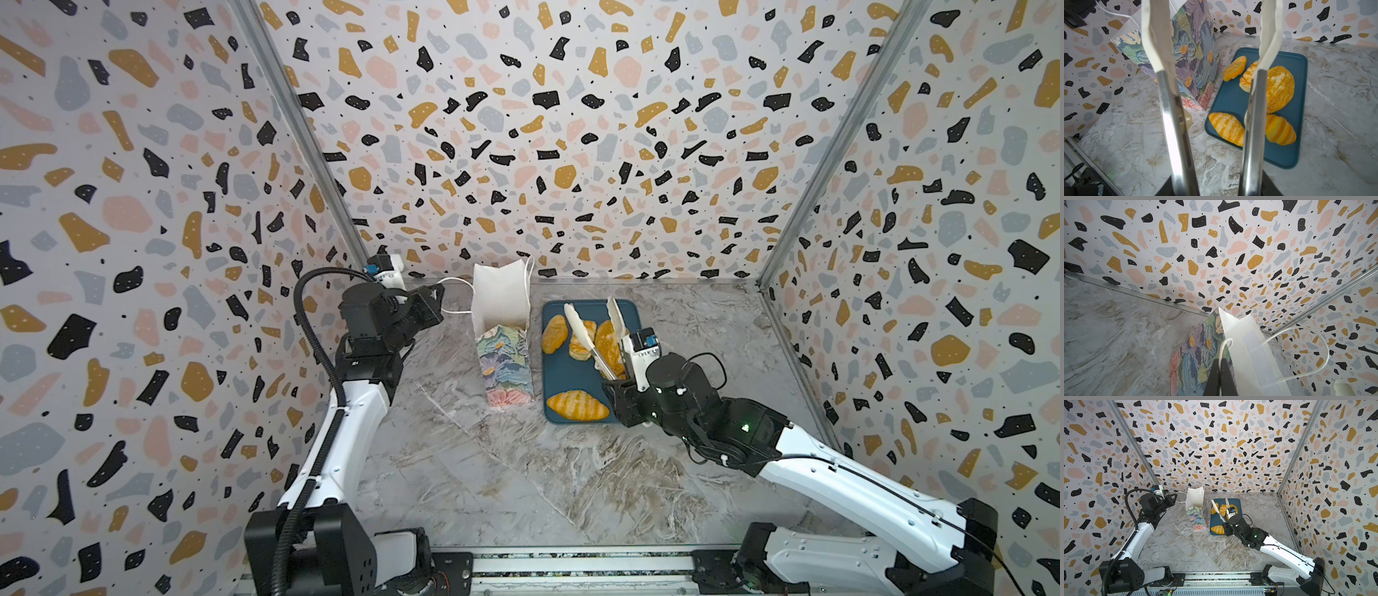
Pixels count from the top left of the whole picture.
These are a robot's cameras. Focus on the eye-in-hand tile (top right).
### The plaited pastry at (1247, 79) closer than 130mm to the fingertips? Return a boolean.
false

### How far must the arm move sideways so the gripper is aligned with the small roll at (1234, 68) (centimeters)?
right by 6.2cm

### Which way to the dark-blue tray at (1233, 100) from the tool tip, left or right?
right

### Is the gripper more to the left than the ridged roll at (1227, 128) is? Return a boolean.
true

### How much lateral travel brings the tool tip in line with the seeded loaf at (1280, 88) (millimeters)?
right by 175mm

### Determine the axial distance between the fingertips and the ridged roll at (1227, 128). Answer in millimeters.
around 171mm

